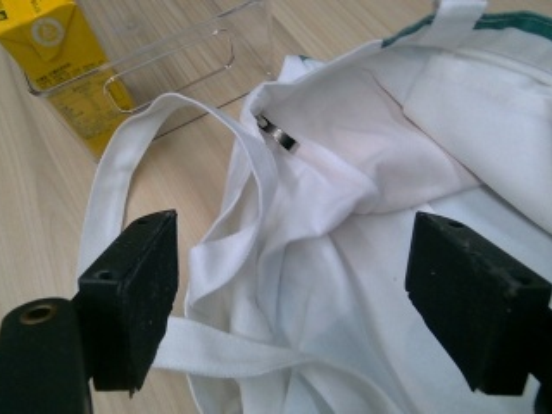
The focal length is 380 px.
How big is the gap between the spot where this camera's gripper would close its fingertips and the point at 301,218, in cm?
9.6

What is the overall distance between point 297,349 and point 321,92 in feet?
0.533

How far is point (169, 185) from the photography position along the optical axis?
0.259 meters

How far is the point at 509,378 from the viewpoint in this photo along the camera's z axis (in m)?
0.072

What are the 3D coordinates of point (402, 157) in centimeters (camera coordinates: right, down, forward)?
(7.7, -3.0, 23.1)

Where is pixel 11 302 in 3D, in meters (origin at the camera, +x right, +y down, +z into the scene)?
(-0.166, 0.060, 0.226)

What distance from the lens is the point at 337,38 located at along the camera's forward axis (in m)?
0.313

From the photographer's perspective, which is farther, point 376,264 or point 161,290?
point 376,264

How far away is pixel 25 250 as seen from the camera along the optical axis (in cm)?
24.1

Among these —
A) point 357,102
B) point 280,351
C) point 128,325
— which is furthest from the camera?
point 357,102

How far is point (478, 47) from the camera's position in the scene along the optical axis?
0.762 feet

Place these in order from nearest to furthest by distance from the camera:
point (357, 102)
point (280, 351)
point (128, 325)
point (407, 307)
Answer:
point (128, 325) → point (280, 351) → point (407, 307) → point (357, 102)

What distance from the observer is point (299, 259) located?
0.720ft

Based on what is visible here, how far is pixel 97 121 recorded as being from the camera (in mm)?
233

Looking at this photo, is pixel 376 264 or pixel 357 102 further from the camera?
pixel 357 102

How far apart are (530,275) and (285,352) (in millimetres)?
121

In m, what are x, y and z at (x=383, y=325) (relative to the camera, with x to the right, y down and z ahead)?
(0.061, 0.067, 0.215)

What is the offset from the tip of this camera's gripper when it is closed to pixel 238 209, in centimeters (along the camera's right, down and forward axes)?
(-2.3, -0.5, 8.8)

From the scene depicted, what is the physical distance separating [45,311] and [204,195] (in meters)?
0.192

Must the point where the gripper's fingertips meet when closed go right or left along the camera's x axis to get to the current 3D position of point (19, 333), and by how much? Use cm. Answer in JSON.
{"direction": "left", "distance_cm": 4.4}

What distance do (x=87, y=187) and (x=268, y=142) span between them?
134mm

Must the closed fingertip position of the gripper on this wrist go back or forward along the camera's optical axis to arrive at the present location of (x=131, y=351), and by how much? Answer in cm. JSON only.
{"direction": "back", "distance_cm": 4.5}

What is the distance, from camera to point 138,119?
9.52 inches

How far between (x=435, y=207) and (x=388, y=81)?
8.9 centimetres

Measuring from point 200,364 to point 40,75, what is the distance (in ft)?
0.553

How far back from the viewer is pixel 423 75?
0.799 feet

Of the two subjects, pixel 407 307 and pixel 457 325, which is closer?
pixel 457 325
